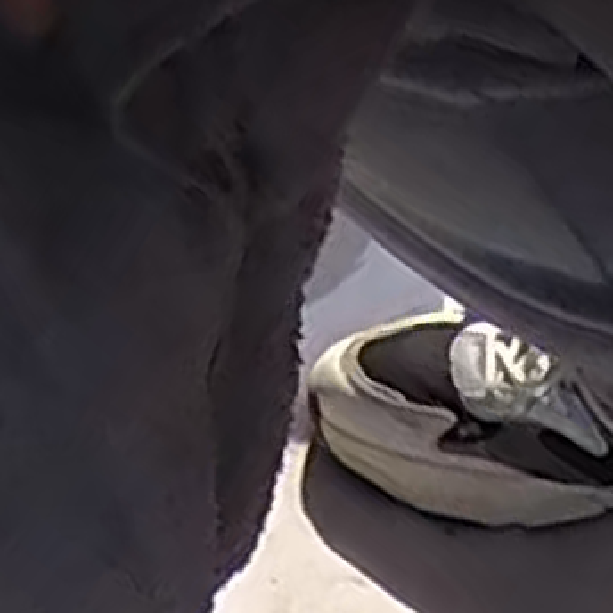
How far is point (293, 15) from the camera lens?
271 mm

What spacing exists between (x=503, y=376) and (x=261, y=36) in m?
0.378

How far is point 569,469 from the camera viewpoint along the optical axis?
24.19 inches

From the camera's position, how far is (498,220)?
0.443m

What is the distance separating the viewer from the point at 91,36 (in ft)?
0.817

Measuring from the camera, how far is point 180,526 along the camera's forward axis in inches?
11.71

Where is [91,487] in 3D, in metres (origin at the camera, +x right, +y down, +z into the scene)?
(-0.044, 0.037, 0.286)

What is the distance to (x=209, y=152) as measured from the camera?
0.272 m

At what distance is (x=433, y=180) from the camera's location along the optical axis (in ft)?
1.370

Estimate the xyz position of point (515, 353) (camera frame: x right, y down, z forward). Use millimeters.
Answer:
(90, 21, 632)

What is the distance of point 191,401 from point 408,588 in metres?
0.344

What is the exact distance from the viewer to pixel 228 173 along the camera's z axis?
0.276 meters

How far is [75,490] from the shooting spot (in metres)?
0.287

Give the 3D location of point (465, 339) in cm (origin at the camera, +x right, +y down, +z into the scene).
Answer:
(7.0, 1.5, 64.5)
